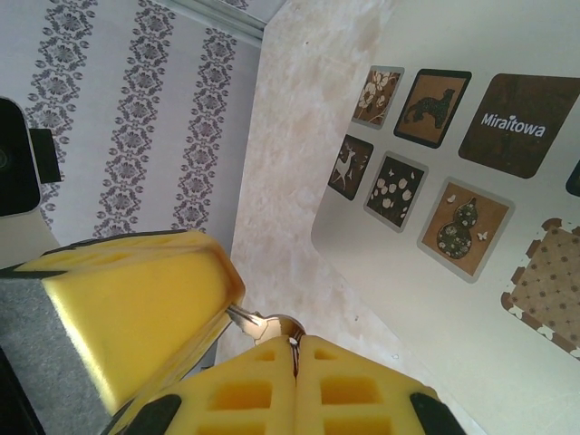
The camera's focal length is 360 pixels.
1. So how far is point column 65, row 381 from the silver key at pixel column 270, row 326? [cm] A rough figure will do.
5
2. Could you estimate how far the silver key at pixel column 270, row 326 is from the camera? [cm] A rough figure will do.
10
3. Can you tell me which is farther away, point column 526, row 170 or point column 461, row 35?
point column 461, row 35
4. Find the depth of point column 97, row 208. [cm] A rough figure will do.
64
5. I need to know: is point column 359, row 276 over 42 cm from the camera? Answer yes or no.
no
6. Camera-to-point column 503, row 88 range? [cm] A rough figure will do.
15
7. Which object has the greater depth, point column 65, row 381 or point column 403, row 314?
point column 403, row 314
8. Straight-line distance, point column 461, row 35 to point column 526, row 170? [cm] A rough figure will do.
8
